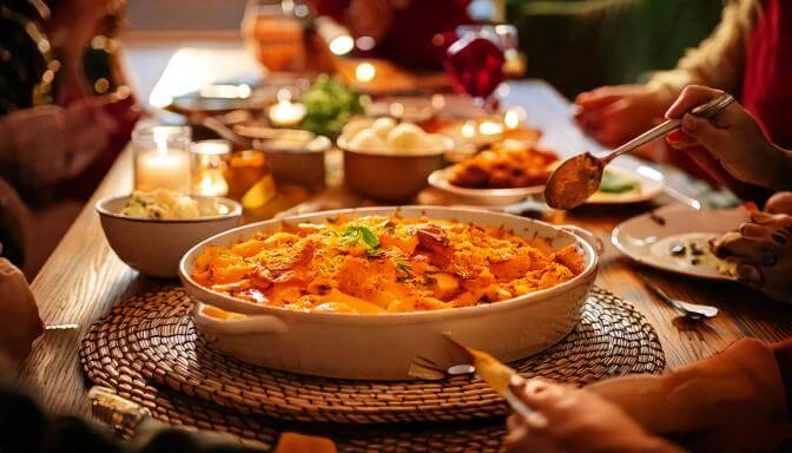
Prompt: Need to know how long the orange food item seen at [383, 264] is before moving on.
Response: 10.9 inches

Prompt: Please compute the straight-line distance between the metal serving spoon seen at [592, 166] and the round woven mat seen at [241, 387].
Response: 16.4 inches

Prompt: Please estimate the real-world length of the round woven mat seen at [241, 387], taking its longest visible dimension.
Response: 15.6 inches

